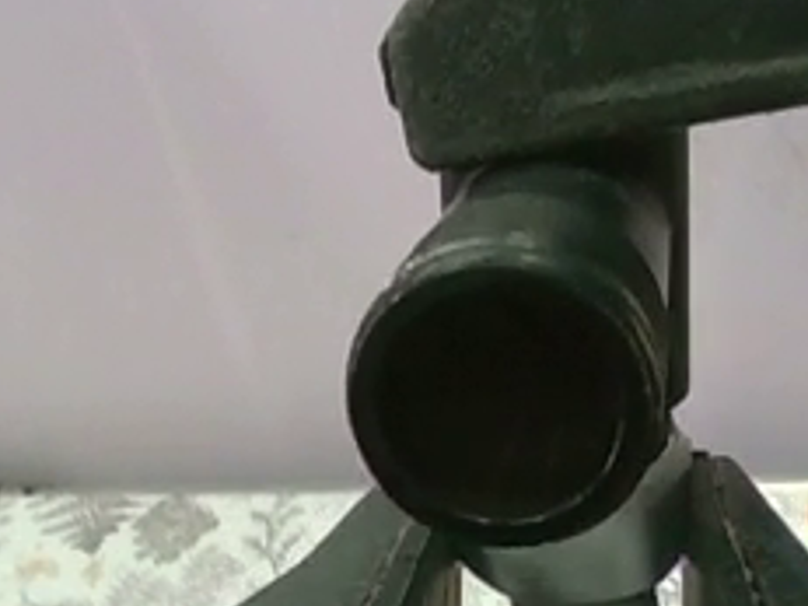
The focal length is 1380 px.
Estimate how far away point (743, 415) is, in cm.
80.9
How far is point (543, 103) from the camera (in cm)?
10.8
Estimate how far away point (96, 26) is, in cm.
75.2
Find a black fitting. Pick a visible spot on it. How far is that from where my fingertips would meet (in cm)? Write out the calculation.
Where the fingertips would meet: pixel (568, 480), depth: about 14.9 cm
Black fitting: pixel (512, 373), depth: about 9.5 cm
Forward = object depth - fingertip depth = 9.5 - 14.9 = -5.4 cm
Right of the fingertips: about -0.3 cm
Down from the fingertips: about -1.4 cm
Distance = sqrt(forward^2 + right^2 + down^2) = sqrt((-5.4)^2 + (-0.3)^2 + (-1.4)^2) = 5.6 cm
